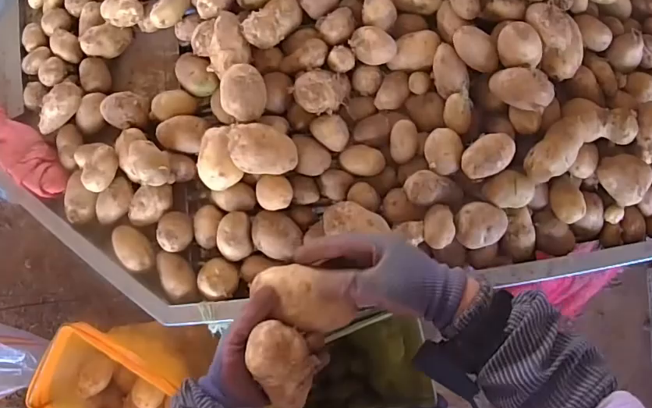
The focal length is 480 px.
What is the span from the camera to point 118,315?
1.401m

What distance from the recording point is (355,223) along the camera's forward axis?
1.887 ft

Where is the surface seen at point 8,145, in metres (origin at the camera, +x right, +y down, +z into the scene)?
(-0.513, -0.107, 0.661)

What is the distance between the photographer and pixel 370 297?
1.371 feet

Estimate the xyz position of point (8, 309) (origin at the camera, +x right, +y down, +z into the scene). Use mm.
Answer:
(-1110, 367, 1400)

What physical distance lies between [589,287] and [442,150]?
688 mm

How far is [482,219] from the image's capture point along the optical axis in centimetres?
56.9

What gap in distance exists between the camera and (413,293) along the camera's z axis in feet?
1.354

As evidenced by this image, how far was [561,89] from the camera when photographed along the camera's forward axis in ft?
2.001

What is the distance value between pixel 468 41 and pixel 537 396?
421mm

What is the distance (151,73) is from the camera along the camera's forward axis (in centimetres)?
72.9

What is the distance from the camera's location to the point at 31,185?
2.095 feet

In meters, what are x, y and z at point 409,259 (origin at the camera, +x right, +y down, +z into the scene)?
(0.076, 0.049, 0.428)

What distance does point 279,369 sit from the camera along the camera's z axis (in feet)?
1.355
